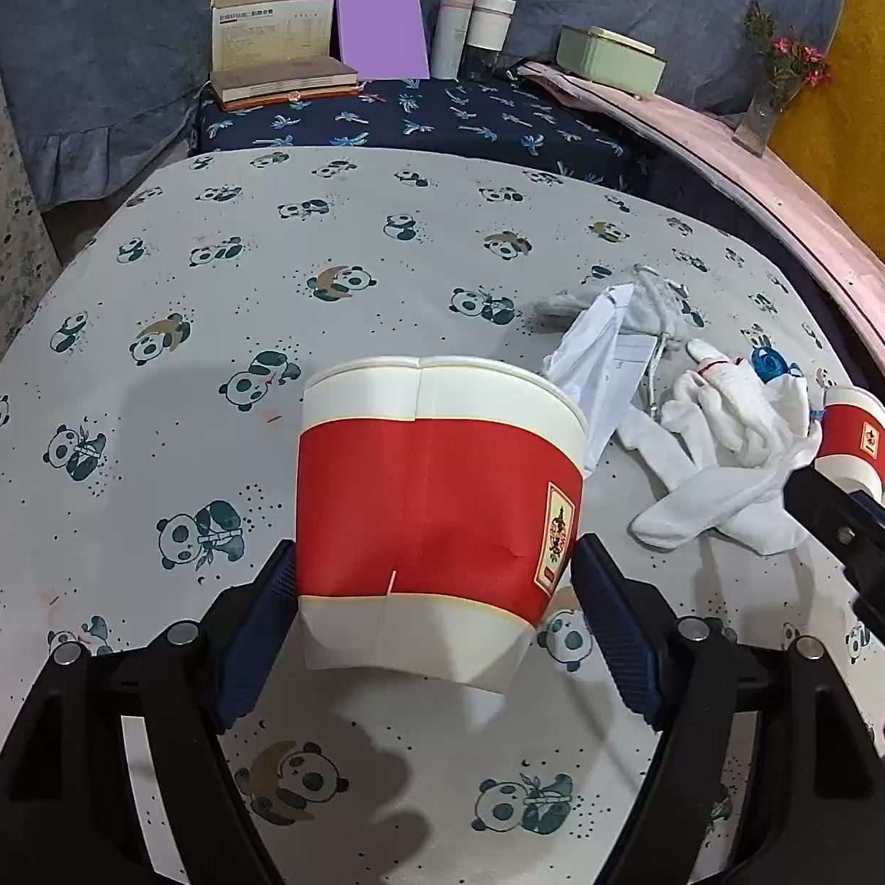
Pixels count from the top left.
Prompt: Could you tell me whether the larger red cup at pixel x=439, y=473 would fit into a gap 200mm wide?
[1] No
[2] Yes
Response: [2] Yes

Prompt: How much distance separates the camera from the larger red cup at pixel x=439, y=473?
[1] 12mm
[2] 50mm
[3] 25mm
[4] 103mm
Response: [4] 103mm

